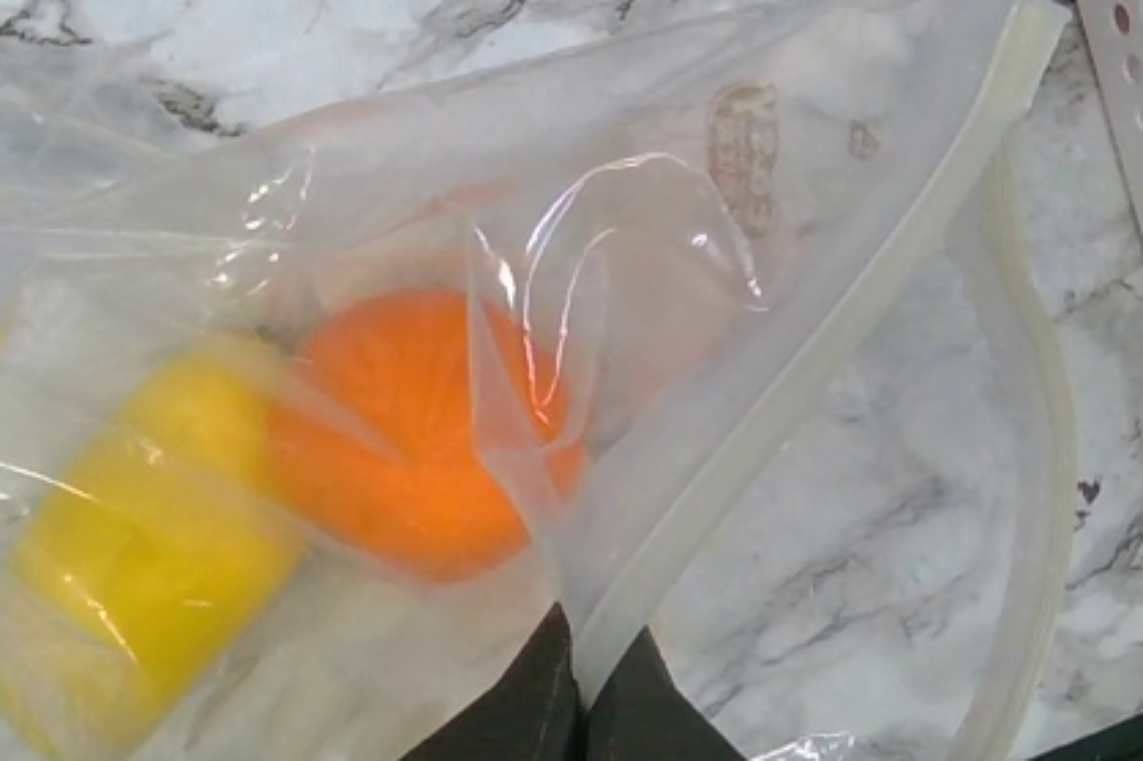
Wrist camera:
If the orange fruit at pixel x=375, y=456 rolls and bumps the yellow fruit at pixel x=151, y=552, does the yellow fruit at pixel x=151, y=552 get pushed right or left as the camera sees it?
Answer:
Left.
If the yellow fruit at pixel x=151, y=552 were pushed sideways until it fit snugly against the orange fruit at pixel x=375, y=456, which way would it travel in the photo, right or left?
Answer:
Right.
